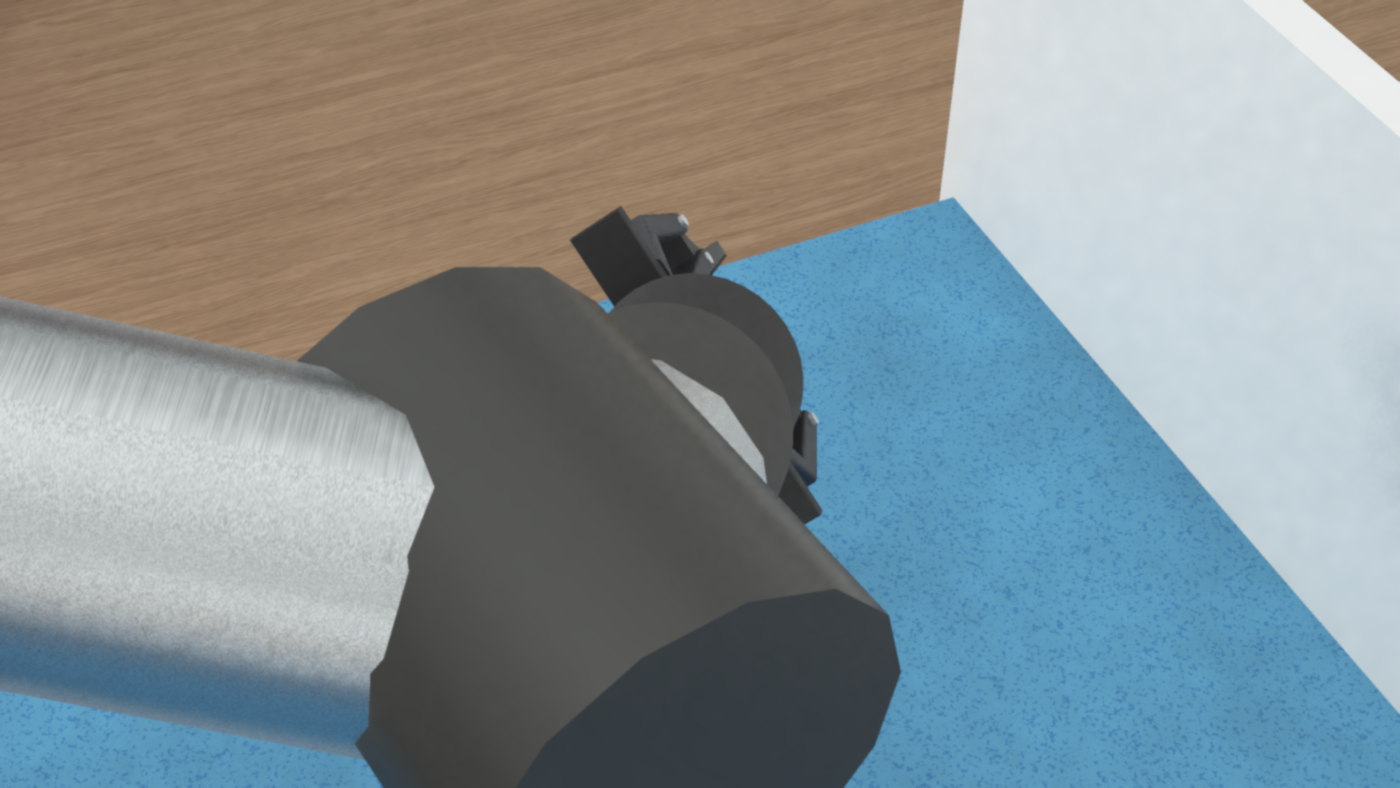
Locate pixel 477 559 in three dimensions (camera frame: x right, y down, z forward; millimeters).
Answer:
(-43, 32, 384)

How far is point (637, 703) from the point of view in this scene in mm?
369

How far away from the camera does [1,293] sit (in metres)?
2.122

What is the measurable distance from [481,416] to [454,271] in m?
0.045

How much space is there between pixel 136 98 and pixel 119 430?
2.089 metres

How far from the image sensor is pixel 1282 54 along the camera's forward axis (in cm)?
73.0

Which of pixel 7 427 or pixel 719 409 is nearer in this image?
pixel 7 427

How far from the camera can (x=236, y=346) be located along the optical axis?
81.42 inches

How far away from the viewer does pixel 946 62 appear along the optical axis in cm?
243.7

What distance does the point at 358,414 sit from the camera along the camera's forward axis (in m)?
0.404

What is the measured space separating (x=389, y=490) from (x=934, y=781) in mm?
414

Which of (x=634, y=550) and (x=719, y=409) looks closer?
(x=634, y=550)

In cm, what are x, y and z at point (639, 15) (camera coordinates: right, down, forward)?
(-7.5, -47.2, 250.2)

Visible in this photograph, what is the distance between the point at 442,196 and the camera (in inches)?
88.38

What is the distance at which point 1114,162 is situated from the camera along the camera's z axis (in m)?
0.857

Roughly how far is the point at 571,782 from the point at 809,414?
12.74 inches

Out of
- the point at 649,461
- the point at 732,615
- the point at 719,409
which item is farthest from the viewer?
the point at 719,409

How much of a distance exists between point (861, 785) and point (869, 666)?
358mm

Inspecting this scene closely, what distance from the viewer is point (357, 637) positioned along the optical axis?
39.0cm

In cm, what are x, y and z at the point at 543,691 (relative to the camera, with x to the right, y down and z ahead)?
(-2.8, 5.4, 36.5)

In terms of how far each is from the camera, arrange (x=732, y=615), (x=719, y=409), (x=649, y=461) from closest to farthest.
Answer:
(x=732, y=615)
(x=649, y=461)
(x=719, y=409)

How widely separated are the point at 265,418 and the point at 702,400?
12.0 cm
